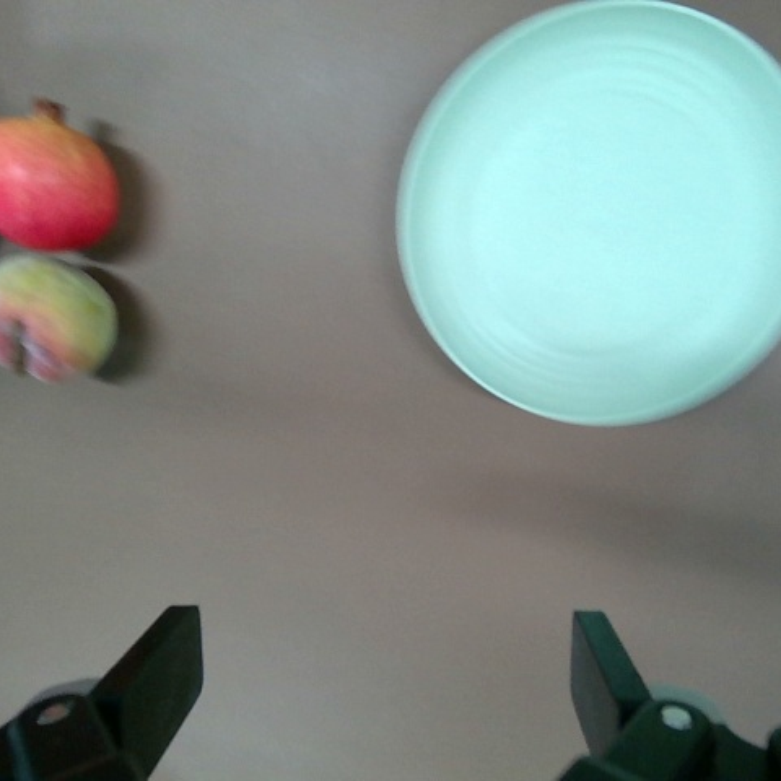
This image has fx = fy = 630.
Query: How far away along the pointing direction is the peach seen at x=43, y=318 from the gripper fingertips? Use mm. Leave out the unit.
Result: 228
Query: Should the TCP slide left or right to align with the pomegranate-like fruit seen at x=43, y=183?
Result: left
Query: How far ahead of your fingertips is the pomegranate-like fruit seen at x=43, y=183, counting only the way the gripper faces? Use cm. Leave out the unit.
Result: 21.6
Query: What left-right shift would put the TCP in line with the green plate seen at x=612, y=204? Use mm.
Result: right by 117
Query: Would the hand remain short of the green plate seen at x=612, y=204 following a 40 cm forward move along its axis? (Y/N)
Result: N.
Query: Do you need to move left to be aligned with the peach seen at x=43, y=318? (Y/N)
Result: Y.
